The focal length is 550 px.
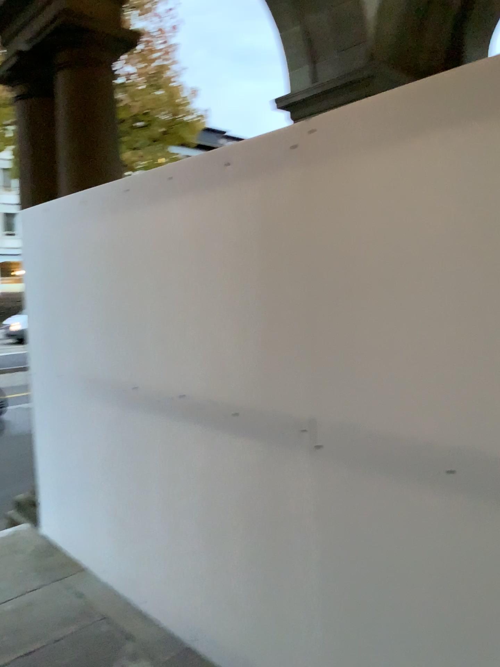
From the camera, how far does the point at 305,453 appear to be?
192cm

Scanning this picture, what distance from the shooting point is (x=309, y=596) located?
194 centimetres

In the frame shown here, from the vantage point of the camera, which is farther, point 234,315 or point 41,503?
point 41,503

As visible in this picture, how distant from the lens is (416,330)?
156 cm

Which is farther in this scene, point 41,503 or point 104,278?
point 41,503

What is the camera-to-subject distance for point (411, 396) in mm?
1588

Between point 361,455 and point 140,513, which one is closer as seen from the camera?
point 361,455

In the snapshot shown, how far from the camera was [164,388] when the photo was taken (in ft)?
8.41

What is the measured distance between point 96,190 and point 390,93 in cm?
183

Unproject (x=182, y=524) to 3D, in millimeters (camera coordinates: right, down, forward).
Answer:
(-304, 902, 2523)

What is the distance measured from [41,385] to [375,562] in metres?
2.67

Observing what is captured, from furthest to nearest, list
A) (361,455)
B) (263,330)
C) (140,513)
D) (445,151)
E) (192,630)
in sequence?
(140,513)
(192,630)
(263,330)
(361,455)
(445,151)

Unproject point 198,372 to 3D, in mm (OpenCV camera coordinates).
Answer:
(-217, 198, 2355)

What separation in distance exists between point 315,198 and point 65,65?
252 cm

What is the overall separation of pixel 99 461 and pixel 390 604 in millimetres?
1941

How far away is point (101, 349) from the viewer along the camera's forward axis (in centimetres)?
299

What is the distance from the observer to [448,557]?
1.53 m

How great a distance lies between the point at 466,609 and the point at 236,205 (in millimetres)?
1502

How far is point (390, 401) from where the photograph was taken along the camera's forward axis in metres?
1.64

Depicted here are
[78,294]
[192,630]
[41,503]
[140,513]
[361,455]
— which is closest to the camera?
[361,455]

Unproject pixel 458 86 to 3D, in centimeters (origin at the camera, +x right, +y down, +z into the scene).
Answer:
(54, -61, 141)

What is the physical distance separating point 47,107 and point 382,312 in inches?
123

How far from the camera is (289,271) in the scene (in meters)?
1.91
